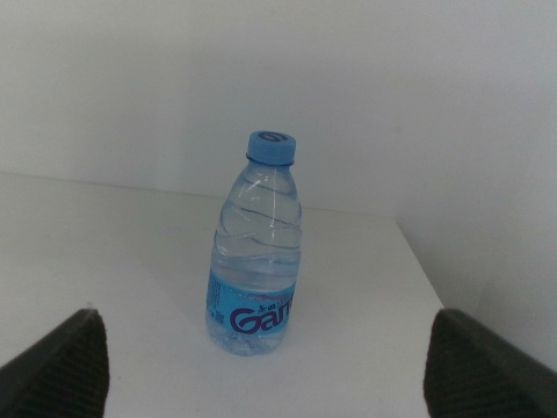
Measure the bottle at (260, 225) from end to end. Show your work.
Physical span ~ 16.4 cm
Edges: (239, 354), (276, 132)
Span in the image = sqrt((276 - 239)**2 + (354 - 132)**2) = 225 px
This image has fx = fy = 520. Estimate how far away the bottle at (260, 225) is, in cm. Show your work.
Depth = focal length * physical span / span in the image = 520 * 16.4 / 225 = 37.9 cm
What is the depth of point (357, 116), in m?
0.603
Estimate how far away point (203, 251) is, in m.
0.533
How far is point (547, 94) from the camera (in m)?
0.588
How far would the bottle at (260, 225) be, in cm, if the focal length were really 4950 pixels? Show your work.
Depth = focal length * physical span / span in the image = 4950 * 16.4 / 225 = 360.8 cm
